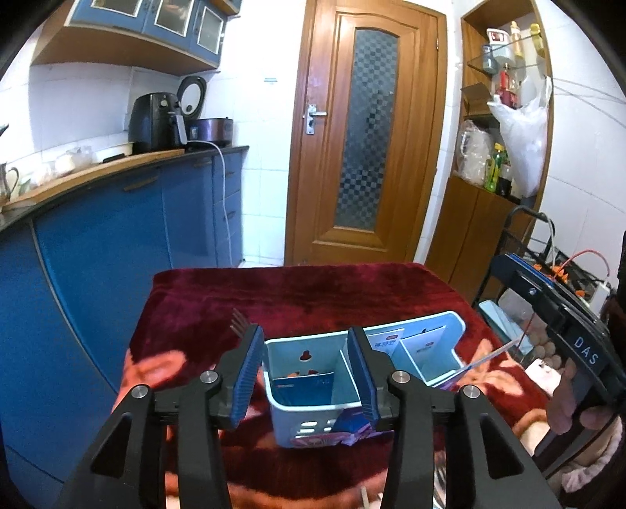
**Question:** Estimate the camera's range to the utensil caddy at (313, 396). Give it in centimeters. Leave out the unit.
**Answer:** 21.7

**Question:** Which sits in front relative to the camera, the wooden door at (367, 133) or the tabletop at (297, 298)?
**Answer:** tabletop

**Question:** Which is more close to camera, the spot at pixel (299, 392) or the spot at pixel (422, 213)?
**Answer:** spot at pixel (299, 392)

